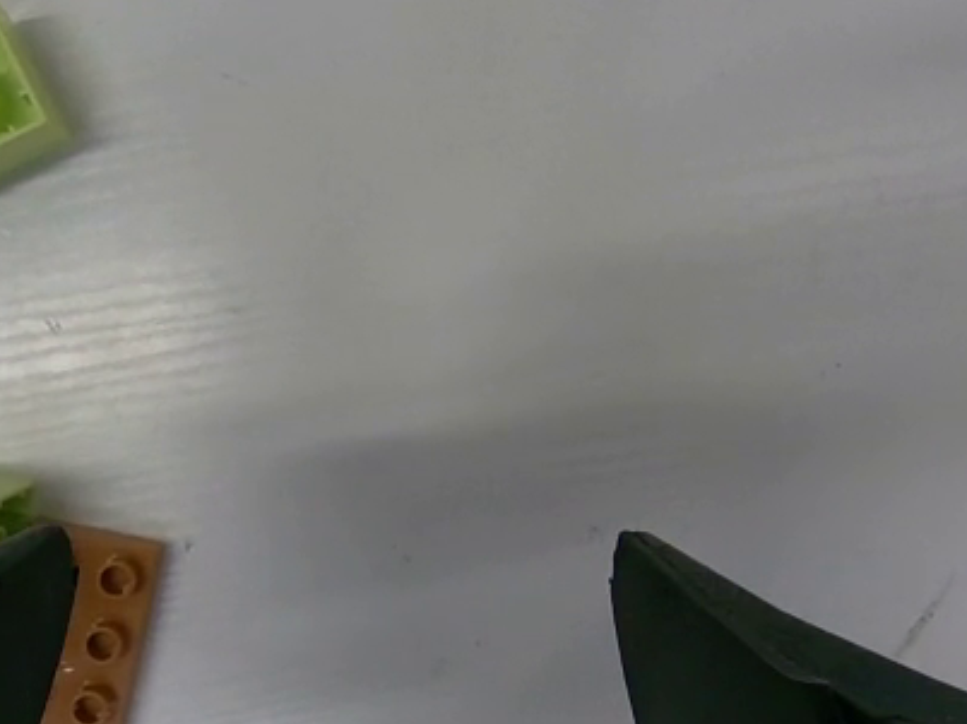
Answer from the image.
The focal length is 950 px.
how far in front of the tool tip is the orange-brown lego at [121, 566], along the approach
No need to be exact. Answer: Roughly 4 cm.
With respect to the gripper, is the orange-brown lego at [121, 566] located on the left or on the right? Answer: Left.
